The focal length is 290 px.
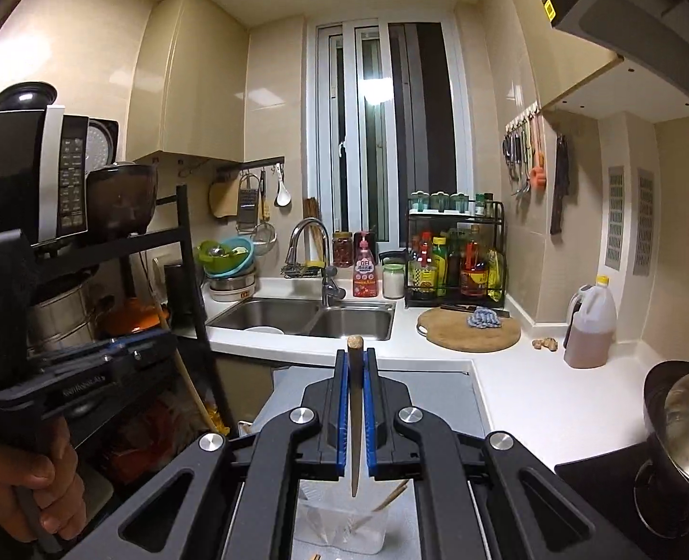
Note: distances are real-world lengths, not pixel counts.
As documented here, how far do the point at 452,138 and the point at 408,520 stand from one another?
4.485 ft

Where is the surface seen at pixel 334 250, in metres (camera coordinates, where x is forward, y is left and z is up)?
(1.319, 0.043, 0.131)

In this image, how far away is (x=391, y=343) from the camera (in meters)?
0.846

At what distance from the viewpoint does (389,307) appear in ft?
3.832

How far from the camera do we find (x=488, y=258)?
3.443ft

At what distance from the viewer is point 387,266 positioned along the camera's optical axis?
4.064 feet

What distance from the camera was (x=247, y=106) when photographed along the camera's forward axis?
123.1 centimetres

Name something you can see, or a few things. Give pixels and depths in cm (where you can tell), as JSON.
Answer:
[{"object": "sink", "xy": [307, 322]}, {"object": "oil jug", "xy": [589, 329], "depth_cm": 54.3}, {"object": "black shelf rack", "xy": [188, 281], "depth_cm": 80.0}, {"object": "pale-topped chopstick", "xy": [355, 443]}, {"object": "cutting board", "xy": [470, 336], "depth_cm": 80.3}]

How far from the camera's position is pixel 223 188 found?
1.341 m

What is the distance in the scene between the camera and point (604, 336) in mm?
525

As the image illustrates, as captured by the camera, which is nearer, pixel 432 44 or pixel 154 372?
pixel 154 372

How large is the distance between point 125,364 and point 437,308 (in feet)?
3.382

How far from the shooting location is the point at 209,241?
1283mm

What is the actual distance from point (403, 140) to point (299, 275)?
0.774 m

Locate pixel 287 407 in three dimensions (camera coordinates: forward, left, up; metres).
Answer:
(0.635, 0.136, -0.300)

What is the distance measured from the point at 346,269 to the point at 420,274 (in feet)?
1.187

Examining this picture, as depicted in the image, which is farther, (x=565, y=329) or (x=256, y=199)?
(x=256, y=199)

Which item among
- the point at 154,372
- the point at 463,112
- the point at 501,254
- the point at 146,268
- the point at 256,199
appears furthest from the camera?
the point at 256,199
